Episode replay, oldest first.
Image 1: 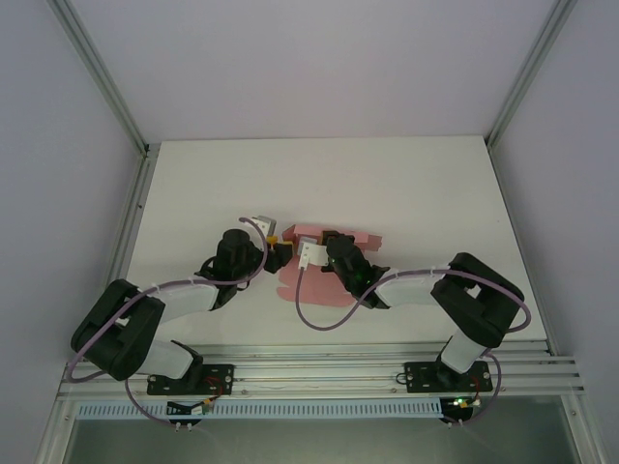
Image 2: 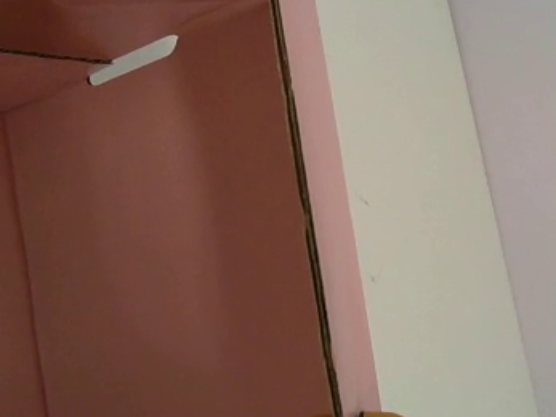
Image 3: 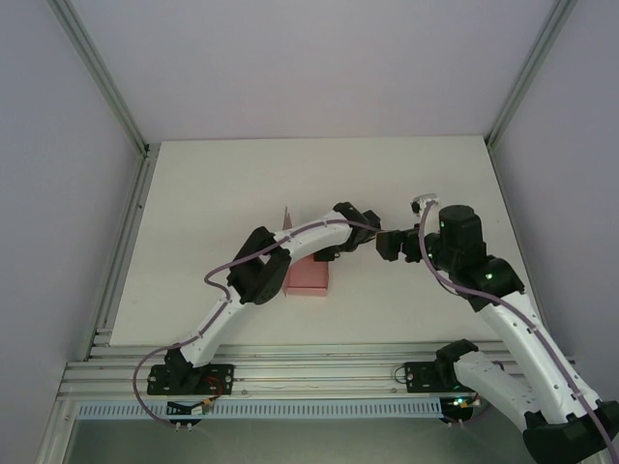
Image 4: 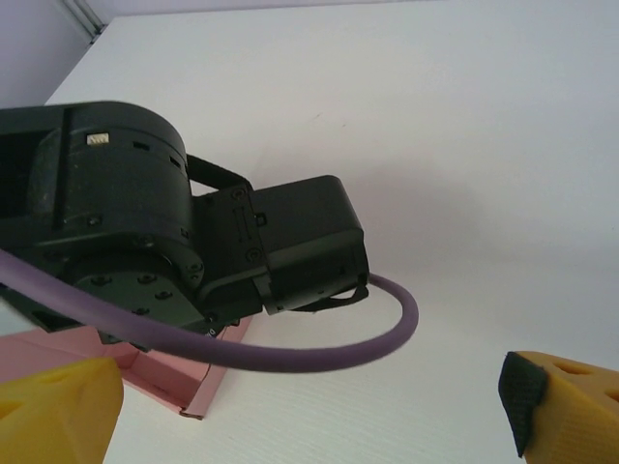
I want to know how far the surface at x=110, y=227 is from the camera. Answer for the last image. Around 11.3 cm
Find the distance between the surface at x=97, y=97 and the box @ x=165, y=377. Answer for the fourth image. Around 49.9 cm
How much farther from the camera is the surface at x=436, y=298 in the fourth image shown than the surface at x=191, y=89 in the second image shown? 16.9 cm
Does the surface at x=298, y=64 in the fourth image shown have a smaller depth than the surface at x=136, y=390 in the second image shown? No
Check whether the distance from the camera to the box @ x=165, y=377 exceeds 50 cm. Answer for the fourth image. No
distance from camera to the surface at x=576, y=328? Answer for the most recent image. Around 28.9 cm
